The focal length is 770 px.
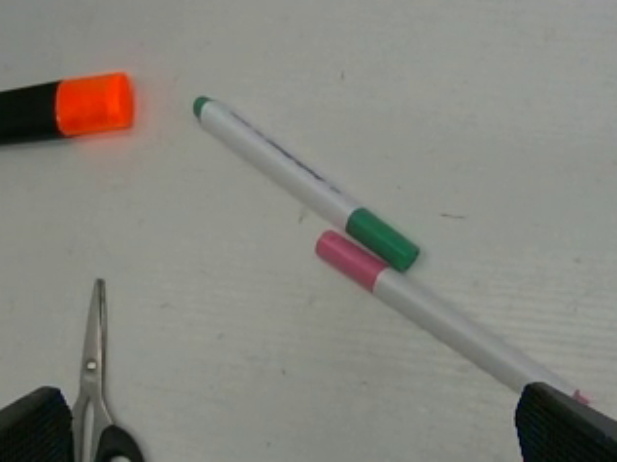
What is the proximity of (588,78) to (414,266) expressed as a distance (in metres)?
0.105

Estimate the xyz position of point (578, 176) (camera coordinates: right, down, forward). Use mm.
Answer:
(108, -21, 310)

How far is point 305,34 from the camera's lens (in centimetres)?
35.7

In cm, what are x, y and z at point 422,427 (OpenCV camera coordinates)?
(4.4, 7.7, 29.5)

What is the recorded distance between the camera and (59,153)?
0.370 metres

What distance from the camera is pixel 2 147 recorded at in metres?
0.379

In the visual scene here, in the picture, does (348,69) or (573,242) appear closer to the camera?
(573,242)

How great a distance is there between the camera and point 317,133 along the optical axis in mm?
341

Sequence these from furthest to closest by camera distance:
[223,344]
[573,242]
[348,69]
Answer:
[348,69] > [223,344] > [573,242]

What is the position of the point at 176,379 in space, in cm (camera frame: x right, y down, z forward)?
(-5.6, 6.3, 32.4)

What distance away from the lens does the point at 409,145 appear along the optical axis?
13.00 inches

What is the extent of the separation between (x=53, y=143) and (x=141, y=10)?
0.255ft

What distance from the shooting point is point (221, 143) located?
1.152 ft

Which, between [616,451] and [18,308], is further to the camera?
[18,308]

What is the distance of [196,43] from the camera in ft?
1.213

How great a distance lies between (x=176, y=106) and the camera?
36.2 cm

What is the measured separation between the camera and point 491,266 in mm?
307

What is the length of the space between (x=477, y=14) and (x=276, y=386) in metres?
0.181

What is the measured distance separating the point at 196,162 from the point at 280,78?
53 mm

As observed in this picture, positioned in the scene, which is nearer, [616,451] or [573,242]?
[616,451]

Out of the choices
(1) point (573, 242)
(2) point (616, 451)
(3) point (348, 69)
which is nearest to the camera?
(2) point (616, 451)

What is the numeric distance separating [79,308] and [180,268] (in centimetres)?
5.1

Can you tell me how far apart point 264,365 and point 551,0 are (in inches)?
7.71
